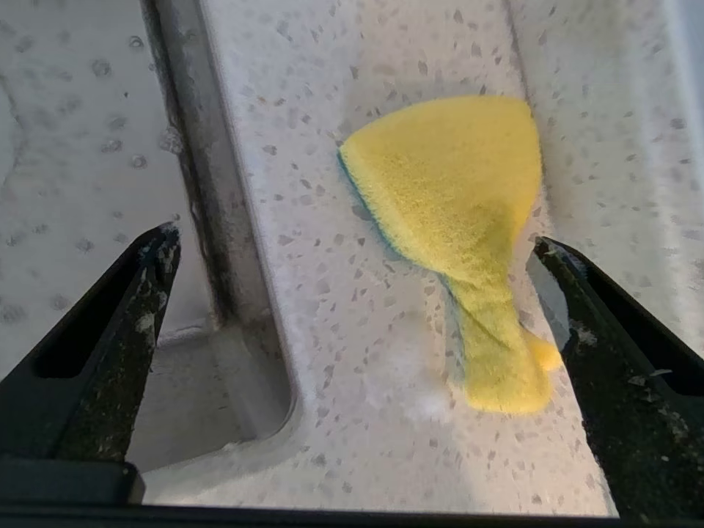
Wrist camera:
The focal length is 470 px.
depth of the spot at column 337, row 485
Give it in m.
The estimated depth of the spot at column 337, row 485 from the camera is 0.137 metres.

farther from camera: the spot at column 643, row 24 or the spot at column 34, row 313?
Between the spot at column 34, row 313 and the spot at column 643, row 24, the one that lies farther from the camera is the spot at column 34, row 313.

What depth would a depth sensor at the camera report for the spot at column 304, row 350? Give it in m.
Relative to the camera, the spot at column 304, row 350 sits at a depth of 0.136 metres.

Range to the spot at column 343, row 504? Give it in m.
From where the picture was taken, the spot at column 343, row 504 is about 0.139 metres away.

Does the spot at column 368, row 240 appear deeper in the image than the spot at column 587, row 324?
Yes.

